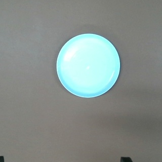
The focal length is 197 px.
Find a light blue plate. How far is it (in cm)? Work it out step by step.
Pixel: (88, 66)
Opposite edges: (56, 65), (120, 65)
Apparent span = 120 - 56 = 64 px
Physical span: about 18.7 cm
Distance = focal length * physical span / apparent span = 197 * 18.7 / 64 = 57.6 cm
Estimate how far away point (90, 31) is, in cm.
57.8
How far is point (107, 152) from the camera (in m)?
0.624
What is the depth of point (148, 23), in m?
0.563
